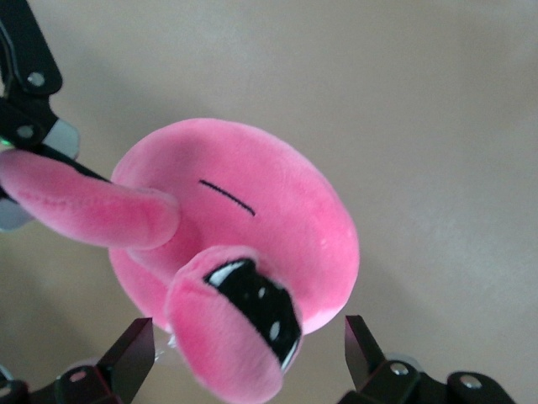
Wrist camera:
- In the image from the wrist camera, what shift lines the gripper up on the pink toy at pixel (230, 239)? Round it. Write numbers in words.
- two centimetres to the left / three centimetres up
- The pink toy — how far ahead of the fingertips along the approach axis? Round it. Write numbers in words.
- seven centimetres
